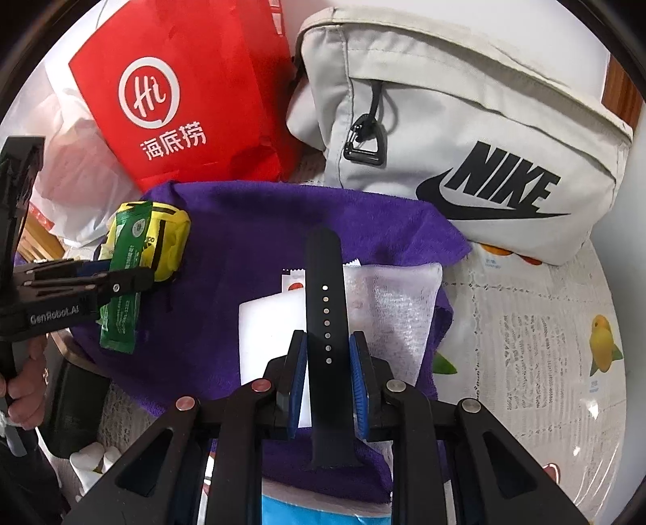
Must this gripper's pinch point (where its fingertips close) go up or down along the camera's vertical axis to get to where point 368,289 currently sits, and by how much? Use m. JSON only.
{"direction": "up", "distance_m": 0.027}

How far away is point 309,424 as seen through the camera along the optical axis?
109mm

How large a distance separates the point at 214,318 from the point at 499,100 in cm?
26.9

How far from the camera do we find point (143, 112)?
159 mm

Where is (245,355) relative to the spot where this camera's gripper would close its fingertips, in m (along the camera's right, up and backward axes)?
(-0.049, -0.011, -0.006)

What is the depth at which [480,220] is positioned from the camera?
0.167 meters

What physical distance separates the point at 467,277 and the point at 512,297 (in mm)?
47

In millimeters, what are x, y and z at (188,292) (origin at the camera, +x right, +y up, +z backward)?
(-124, -16, -196)

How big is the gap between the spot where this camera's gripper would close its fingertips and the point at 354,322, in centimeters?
2.6

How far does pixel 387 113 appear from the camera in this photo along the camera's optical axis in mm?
143

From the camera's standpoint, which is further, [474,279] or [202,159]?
[202,159]

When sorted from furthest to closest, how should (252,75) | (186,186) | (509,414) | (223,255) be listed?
(186,186) > (223,255) > (252,75) > (509,414)

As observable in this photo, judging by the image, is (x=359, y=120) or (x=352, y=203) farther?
(x=352, y=203)

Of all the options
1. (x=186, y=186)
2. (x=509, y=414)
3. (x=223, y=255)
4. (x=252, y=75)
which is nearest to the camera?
(x=509, y=414)

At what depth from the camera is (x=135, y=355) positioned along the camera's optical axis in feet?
0.542

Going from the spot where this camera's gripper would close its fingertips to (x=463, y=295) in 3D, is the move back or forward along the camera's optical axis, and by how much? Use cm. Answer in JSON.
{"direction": "forward", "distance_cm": 4.7}

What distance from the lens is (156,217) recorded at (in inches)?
8.08

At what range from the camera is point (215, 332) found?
0.176 m

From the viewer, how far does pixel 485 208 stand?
15.7 cm

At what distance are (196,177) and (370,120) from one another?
199 millimetres

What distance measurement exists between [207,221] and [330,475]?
0.247m

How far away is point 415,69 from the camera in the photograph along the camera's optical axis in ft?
0.364

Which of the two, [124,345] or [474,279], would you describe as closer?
[124,345]

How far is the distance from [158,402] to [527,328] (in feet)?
0.978

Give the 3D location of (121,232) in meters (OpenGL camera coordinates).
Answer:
(-0.178, 0.036, -0.158)

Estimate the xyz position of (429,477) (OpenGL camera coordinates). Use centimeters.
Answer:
(2.3, -4.6, -3.9)

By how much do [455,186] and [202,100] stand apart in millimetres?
223
